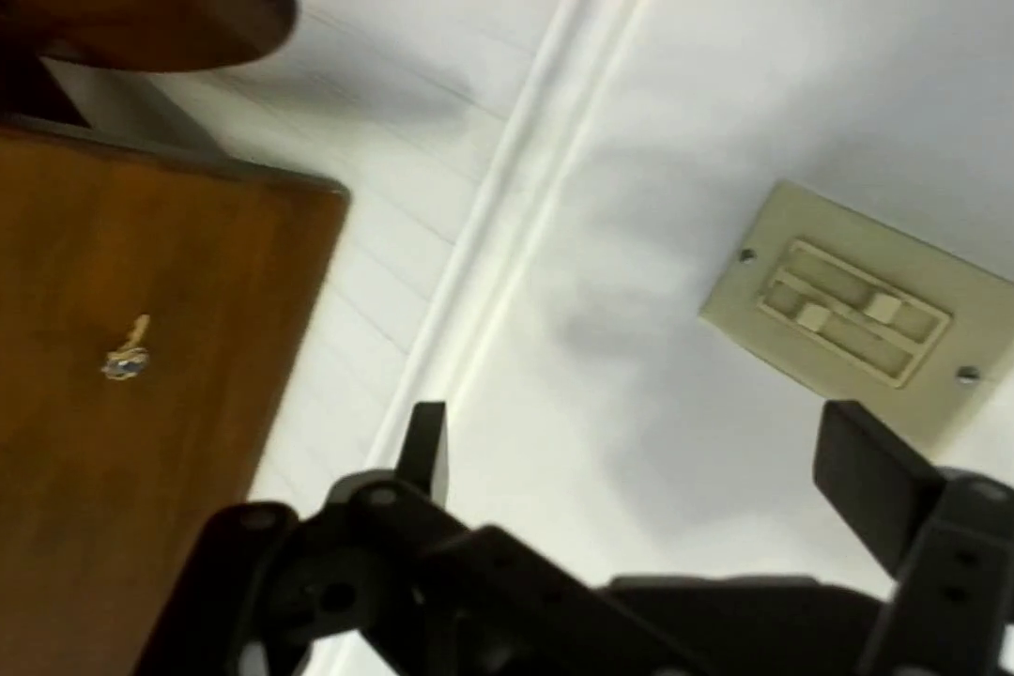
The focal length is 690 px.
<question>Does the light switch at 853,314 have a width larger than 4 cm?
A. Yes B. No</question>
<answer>A</answer>
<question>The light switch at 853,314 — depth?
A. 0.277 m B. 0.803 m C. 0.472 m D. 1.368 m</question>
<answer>A</answer>
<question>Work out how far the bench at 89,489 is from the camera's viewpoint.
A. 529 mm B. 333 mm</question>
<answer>A</answer>
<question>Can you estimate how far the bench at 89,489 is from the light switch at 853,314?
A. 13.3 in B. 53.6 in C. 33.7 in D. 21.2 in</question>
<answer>D</answer>
